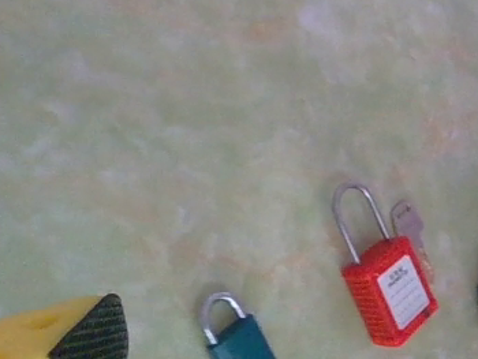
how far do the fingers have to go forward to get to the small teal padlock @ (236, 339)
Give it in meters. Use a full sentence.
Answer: Along where the gripper points, the separation between its tips and the small teal padlock @ (236, 339) is 0.088 meters.
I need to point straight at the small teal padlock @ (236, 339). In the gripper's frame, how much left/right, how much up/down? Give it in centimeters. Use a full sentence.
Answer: In the end effector's frame, pointing the fingers straight at the small teal padlock @ (236, 339) calls for a shift of 3.3 centimeters to the left and 12.2 centimeters down.
